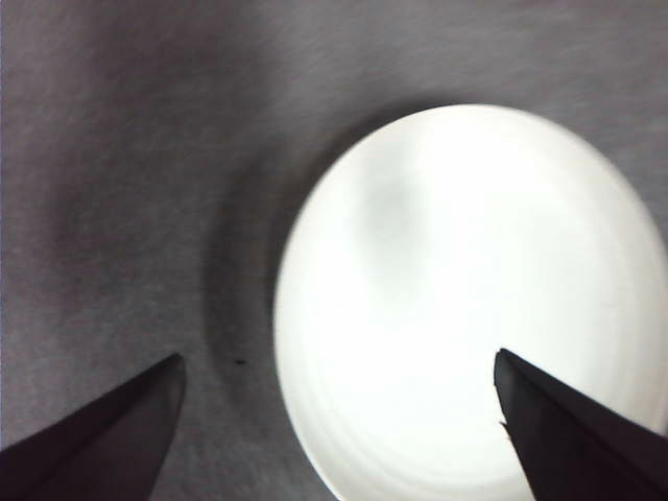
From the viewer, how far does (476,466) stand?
0.755ft

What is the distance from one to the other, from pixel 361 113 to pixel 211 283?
0.356ft

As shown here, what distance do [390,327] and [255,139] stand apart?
10.8 cm

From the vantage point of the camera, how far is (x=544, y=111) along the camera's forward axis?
259mm

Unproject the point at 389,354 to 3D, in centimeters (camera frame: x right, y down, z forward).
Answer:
(2.3, 4.9, 22.4)

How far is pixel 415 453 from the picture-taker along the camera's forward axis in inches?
8.76

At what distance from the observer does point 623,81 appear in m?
0.274

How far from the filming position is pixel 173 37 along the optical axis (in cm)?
21.2

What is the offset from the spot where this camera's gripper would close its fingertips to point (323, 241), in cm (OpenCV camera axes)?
(-0.9, -3.4, 8.5)

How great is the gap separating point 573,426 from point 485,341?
155 millimetres

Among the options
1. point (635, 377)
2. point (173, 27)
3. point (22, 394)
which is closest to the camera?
point (22, 394)

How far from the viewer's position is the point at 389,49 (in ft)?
0.784

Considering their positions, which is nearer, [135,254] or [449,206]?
[135,254]

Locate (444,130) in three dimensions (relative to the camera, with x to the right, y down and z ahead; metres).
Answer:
(0.048, -0.056, 0.222)

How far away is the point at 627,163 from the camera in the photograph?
0.884 feet

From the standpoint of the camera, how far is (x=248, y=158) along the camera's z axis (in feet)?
0.710

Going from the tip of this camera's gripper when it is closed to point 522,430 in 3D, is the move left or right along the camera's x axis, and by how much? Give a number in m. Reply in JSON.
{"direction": "right", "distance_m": 0.039}

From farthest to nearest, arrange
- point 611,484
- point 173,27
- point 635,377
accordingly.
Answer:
point 635,377 → point 173,27 → point 611,484

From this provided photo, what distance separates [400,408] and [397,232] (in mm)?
83

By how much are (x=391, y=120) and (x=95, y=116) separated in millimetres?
134

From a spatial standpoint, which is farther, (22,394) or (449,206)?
(449,206)

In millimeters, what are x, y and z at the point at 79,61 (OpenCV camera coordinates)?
(-111, -81, 202)

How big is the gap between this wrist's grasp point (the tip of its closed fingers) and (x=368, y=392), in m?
0.104

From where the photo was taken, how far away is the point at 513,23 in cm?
25.9

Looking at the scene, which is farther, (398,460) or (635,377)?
(635,377)

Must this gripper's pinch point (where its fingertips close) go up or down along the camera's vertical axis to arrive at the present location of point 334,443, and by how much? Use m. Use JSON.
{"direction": "down", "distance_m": 0.052}

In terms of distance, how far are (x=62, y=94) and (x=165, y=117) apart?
0.041m
